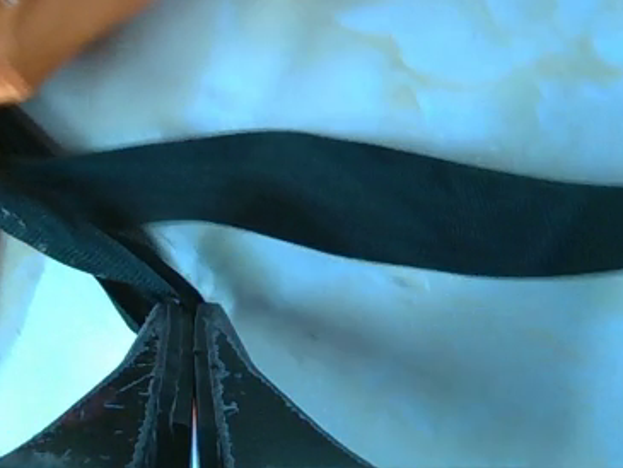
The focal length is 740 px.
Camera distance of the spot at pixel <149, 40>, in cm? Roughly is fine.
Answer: roughly 17 centimeters
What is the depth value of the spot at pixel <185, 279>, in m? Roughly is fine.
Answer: roughly 0.16 meters
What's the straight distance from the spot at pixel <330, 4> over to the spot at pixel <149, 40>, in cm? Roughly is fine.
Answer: roughly 4 centimeters
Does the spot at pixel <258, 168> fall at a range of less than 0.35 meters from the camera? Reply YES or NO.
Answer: YES
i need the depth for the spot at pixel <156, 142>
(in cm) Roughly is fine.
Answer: roughly 16 centimeters
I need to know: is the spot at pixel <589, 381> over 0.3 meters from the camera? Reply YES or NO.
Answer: NO
